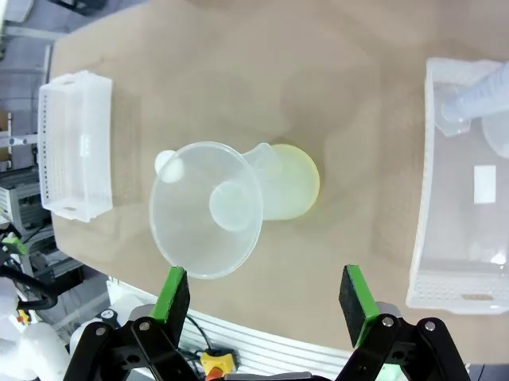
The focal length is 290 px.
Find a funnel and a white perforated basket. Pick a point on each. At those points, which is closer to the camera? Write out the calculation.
Funnel: at (215, 194), depth ~ 25.9 cm
White perforated basket: at (75, 101), depth ~ 55.8 cm
Depths: 25.9 < 55.8
Answer: funnel
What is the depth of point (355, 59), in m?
0.34
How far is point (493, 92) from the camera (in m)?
0.16
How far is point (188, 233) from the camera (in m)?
0.24
